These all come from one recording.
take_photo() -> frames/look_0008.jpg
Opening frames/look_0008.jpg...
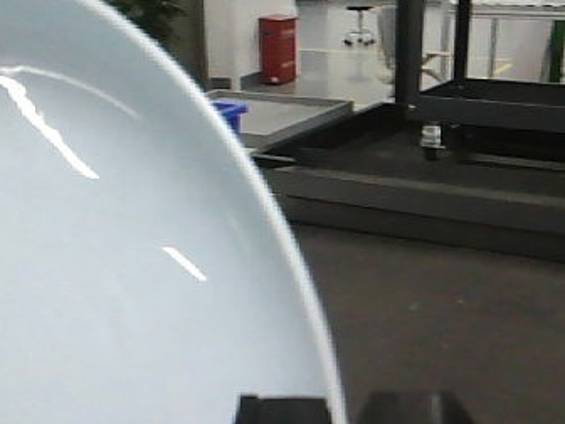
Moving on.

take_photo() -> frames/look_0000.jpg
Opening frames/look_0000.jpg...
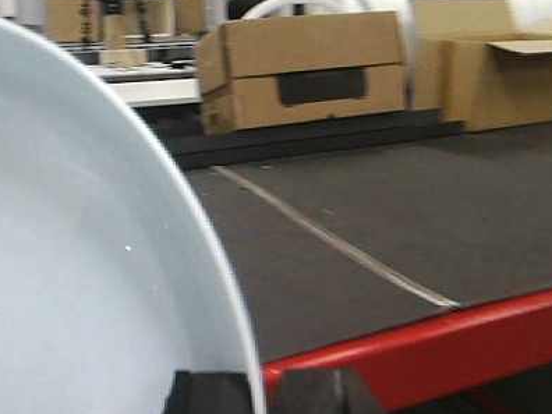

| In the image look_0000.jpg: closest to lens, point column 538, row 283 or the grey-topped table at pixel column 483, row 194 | point column 538, row 283 |
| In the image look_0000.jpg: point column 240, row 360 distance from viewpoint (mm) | 115 |
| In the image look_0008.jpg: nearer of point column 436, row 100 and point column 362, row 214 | point column 362, row 214 |
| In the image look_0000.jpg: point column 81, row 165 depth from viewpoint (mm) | 147 |
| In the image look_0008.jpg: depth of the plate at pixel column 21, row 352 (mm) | 162 |
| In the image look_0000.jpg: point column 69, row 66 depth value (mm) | 131 |
